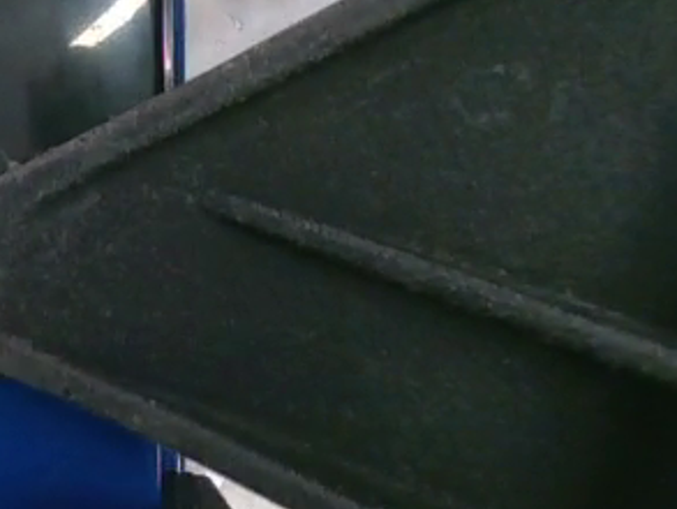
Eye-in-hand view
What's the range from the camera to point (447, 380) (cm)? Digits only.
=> 9.2
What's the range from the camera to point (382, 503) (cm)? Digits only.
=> 9.0
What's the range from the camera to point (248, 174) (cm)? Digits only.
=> 9.7
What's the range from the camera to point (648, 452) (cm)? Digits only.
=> 8.7
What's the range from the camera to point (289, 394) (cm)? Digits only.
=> 9.4
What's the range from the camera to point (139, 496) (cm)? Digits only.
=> 11.7
